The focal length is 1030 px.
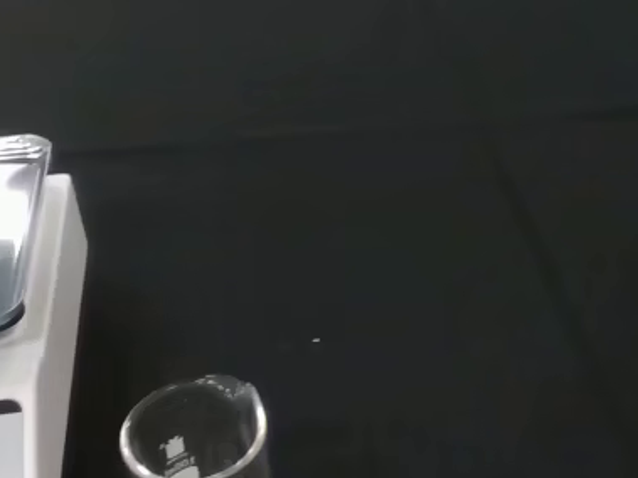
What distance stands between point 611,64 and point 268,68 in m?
0.250

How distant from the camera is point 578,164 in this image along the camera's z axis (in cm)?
64.2

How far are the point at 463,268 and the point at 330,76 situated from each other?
0.235 m

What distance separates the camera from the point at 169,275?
572mm

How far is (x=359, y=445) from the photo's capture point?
0.469 metres

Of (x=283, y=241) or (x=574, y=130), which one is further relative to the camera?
(x=574, y=130)

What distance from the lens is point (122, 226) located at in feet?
1.997

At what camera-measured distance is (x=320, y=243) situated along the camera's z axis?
0.588 metres

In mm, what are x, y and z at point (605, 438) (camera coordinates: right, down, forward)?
(130, 91, 466)

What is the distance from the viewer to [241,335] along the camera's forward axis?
53.0cm

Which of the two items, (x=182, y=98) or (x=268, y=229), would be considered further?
(x=182, y=98)

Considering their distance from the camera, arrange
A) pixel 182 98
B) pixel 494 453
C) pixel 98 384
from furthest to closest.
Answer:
1. pixel 182 98
2. pixel 98 384
3. pixel 494 453

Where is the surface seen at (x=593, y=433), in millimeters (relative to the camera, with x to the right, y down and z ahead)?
(125, 89, 468)

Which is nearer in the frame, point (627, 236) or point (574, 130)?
point (627, 236)

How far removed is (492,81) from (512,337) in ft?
0.872

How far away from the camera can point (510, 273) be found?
1.840 feet

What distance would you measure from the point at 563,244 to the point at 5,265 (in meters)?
0.301

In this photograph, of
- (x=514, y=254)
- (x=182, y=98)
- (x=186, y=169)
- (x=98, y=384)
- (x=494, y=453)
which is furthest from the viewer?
(x=182, y=98)

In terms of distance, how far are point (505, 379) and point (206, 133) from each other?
28.9cm

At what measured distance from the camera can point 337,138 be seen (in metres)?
0.676

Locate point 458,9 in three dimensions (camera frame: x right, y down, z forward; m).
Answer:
(0.113, -0.186, 0.824)

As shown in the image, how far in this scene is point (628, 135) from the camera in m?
0.666

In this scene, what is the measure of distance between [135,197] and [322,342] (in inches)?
6.92
